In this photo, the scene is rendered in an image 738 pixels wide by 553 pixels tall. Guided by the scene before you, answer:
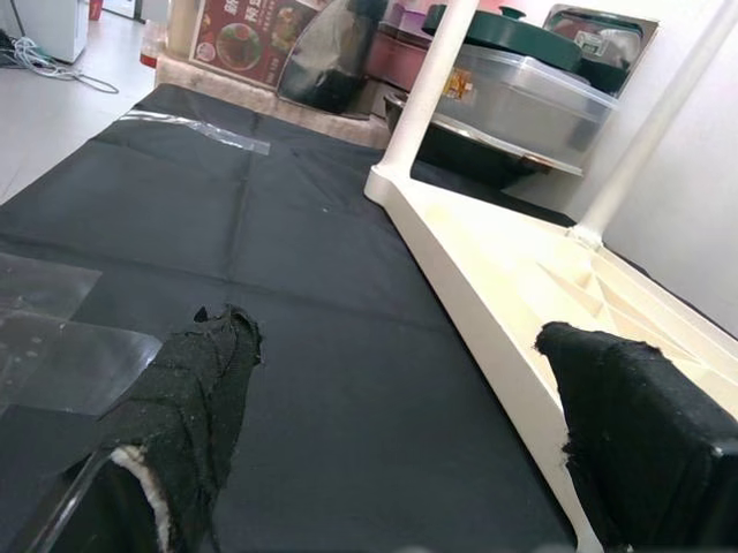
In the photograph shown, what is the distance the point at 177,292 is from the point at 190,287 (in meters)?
0.01

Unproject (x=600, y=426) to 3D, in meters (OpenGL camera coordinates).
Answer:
(0.040, -0.026, -0.081)

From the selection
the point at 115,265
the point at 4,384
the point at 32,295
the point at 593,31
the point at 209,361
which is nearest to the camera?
the point at 209,361

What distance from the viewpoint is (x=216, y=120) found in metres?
0.66

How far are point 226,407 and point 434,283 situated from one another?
36.1cm

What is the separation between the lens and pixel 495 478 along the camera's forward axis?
249mm

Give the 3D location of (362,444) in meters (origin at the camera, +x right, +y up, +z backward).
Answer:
(-0.005, -0.085, -0.236)

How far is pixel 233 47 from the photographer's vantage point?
970 mm

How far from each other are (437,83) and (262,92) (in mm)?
568

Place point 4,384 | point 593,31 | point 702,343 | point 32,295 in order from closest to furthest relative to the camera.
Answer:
point 4,384 < point 32,295 < point 702,343 < point 593,31

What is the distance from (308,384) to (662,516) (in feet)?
0.69

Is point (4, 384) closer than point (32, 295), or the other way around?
point (4, 384)

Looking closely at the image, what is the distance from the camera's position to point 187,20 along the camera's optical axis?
940 mm

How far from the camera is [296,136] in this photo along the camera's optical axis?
0.74 m

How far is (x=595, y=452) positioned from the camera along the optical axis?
82mm

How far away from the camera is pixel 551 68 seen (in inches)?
32.92

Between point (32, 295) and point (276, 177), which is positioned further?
point (276, 177)

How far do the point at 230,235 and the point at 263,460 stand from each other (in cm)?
21.7

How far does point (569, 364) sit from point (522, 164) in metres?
0.85

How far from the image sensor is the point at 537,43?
83.5 cm

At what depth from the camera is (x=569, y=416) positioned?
92 millimetres

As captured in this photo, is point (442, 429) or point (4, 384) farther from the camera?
point (442, 429)

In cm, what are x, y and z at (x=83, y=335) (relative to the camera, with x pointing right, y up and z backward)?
(-14.5, -3.0, -23.2)
